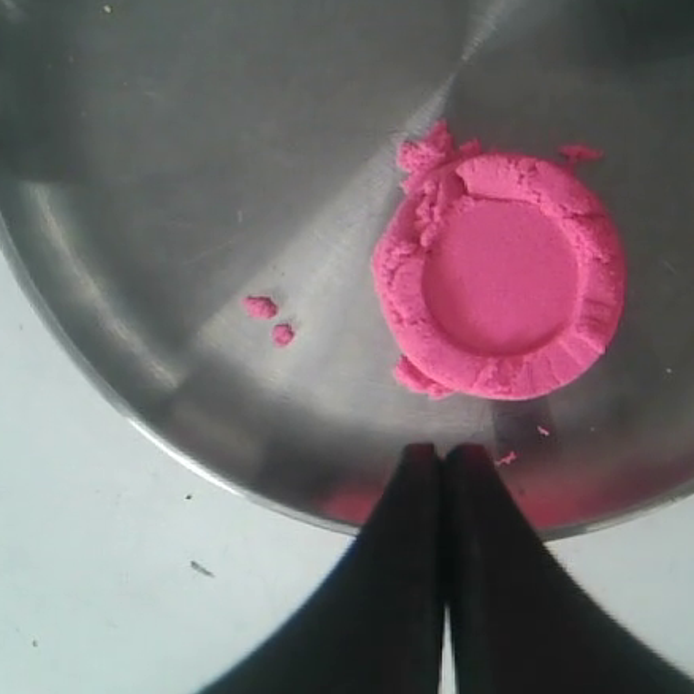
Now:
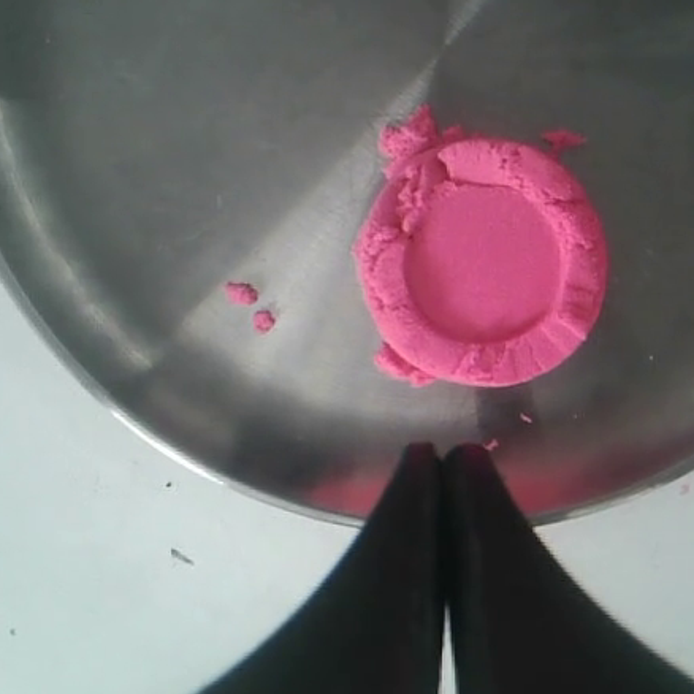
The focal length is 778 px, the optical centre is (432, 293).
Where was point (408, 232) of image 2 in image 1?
[426, 246]
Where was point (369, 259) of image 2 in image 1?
[388, 273]
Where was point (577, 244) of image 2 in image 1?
[595, 258]
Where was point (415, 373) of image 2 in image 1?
[433, 386]
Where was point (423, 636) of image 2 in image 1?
on the gripper
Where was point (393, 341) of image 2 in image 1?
[412, 354]
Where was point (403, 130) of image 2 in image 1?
[420, 146]
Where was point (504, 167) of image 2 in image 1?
[522, 182]
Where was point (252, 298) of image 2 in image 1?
[272, 312]
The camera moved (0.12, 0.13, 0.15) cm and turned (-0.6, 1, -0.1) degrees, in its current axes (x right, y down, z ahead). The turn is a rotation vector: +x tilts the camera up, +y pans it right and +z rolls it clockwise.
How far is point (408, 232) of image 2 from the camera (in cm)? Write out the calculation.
Match in image 1: (426, 246)
Lens distortion: small
Without the rotation = (426, 246) rotated by (0.6, -1, 0.1) degrees = (412, 238)
Shift in y = 238 − 232 = 6 px, too small to triangulate
Estimated depth ≈ 19.3 cm
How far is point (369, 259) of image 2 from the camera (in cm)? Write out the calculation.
Match in image 1: (388, 273)
Lens distortion: small
Without the rotation = (388, 273) rotated by (0.6, -1, 0.1) degrees = (374, 265)
Shift in y = 265 − 259 = 6 px, too small to triangulate
Estimated depth ≈ 19.3 cm
